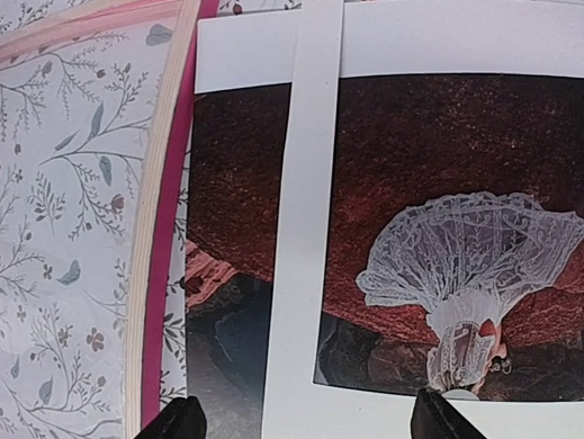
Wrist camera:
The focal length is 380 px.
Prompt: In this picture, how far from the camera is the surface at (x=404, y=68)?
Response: roughly 18.4 centimeters

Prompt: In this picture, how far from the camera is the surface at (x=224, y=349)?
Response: roughly 19.6 centimeters

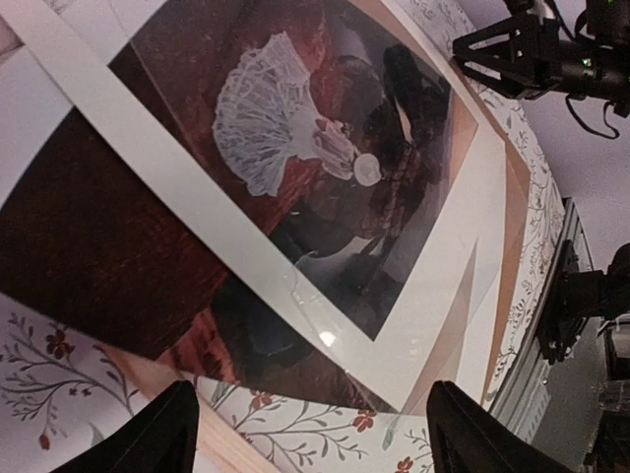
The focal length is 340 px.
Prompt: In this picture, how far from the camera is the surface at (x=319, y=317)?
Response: roughly 18.1 centimeters

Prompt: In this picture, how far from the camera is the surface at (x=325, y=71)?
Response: roughly 21.6 centimeters

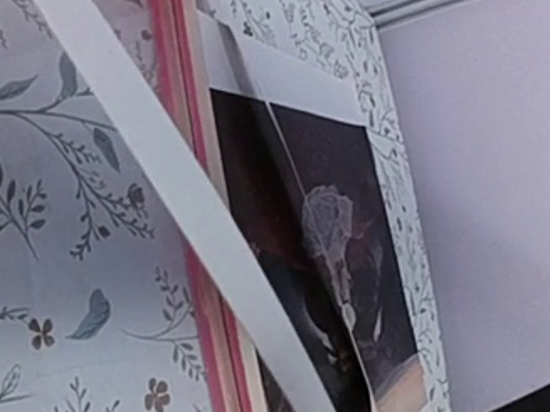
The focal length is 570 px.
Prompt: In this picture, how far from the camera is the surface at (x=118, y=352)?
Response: roughly 23.1 centimeters

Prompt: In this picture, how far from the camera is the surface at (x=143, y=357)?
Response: roughly 24.3 centimeters

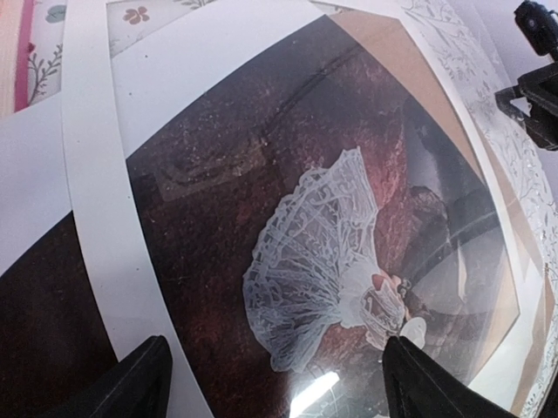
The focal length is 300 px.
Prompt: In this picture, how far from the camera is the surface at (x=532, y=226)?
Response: roughly 25.3 centimeters

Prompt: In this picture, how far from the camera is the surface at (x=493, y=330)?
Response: roughly 17.8 centimeters

